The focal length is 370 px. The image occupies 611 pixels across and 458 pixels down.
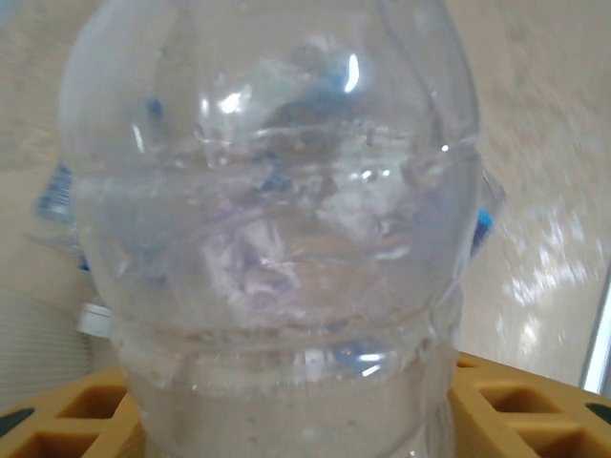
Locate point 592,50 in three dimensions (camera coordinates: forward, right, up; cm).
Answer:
(34.3, 27.1, 16.4)

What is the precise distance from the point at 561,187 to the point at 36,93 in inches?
21.32

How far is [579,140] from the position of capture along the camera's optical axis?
316mm

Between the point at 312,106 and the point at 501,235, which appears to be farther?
the point at 312,106

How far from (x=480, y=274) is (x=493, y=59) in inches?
8.35

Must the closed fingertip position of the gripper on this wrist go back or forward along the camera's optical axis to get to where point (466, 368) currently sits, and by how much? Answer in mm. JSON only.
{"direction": "back", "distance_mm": 19}

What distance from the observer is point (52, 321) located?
284 mm

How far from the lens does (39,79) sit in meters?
0.424

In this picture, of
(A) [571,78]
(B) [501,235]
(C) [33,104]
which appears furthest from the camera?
(C) [33,104]

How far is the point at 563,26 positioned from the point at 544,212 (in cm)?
19.8

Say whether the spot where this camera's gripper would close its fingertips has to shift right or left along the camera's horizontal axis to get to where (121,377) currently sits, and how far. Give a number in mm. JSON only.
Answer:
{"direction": "left", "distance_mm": 37}

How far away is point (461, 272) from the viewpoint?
28.1 cm

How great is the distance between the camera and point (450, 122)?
0.451 meters

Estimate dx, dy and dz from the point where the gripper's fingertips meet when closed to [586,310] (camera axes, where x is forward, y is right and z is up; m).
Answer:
(0.179, 0.210, -0.028)

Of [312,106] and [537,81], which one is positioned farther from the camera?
[312,106]

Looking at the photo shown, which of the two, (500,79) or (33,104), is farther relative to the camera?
(33,104)

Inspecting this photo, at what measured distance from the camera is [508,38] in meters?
0.359

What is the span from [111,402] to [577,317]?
1.033 ft

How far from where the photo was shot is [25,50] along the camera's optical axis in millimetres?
443

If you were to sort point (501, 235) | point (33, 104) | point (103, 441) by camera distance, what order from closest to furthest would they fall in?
1. point (103, 441)
2. point (501, 235)
3. point (33, 104)

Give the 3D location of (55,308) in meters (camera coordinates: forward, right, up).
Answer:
(0.313, -0.209, -0.070)

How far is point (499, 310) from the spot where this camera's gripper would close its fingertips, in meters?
0.241

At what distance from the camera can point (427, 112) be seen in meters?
0.442

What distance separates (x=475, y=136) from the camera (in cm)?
33.0

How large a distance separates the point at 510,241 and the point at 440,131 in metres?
0.192

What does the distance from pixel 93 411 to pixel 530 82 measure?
0.406m

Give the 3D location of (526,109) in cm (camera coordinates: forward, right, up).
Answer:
(33.2, 20.3, 10.6)
